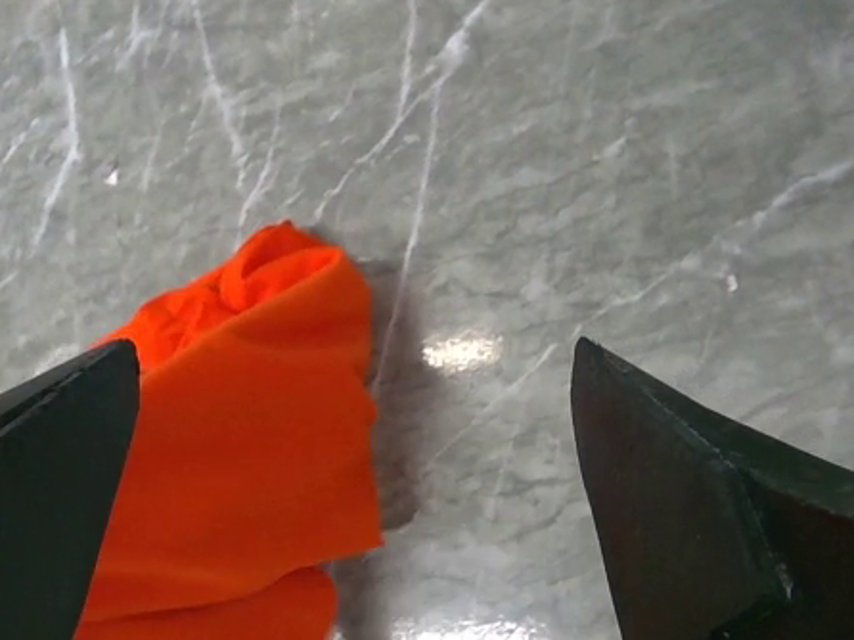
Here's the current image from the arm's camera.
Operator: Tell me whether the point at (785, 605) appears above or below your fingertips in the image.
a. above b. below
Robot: b
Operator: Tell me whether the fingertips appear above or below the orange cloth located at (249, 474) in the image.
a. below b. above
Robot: b
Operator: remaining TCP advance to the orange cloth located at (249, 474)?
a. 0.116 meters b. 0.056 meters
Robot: b
